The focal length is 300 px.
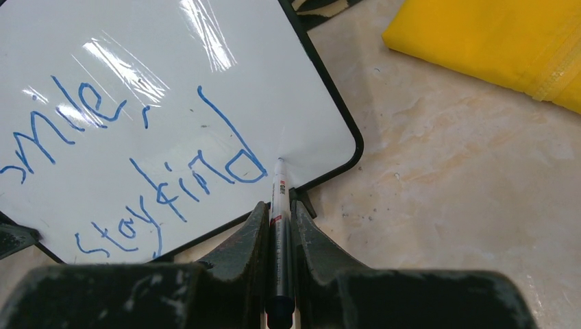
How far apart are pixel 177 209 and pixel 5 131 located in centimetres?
13.5

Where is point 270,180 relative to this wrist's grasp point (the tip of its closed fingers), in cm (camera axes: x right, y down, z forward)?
(-1.1, -0.9, 8.0)

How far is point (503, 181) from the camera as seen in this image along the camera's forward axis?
204 mm

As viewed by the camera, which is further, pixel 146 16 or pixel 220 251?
pixel 146 16

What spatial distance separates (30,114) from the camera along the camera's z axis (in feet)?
0.689

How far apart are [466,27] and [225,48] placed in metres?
0.180

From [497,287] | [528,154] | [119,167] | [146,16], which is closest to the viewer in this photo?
[497,287]

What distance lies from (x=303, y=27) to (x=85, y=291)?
0.588ft

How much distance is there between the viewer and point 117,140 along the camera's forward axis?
0.217m

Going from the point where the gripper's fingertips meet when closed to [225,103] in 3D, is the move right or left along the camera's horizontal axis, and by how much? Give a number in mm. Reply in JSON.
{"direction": "left", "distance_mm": 40}

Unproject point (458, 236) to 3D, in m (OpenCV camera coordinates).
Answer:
(0.116, 0.048, 0.204)

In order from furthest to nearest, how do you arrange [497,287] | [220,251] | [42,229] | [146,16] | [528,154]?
[42,229]
[528,154]
[146,16]
[220,251]
[497,287]

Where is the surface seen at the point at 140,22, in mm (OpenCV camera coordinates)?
(-92, -88, 180)

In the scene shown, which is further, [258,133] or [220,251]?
[258,133]

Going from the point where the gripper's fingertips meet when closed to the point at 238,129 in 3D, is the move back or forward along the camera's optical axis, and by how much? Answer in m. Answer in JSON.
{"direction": "forward", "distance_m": 0.062}

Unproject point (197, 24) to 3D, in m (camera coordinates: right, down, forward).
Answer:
(-0.057, -0.087, 0.180)

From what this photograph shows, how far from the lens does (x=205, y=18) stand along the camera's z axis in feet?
0.584

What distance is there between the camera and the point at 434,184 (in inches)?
8.78

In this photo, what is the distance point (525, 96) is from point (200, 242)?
0.929ft

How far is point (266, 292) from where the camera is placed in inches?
3.46

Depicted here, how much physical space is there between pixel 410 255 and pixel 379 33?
21.3 centimetres

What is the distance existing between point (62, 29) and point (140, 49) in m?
0.049

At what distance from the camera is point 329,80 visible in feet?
0.632

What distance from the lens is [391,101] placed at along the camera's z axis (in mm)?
263

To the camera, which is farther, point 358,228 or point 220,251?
point 358,228

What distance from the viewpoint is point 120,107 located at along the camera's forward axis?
0.675 ft

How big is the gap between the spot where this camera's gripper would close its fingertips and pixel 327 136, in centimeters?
8.0
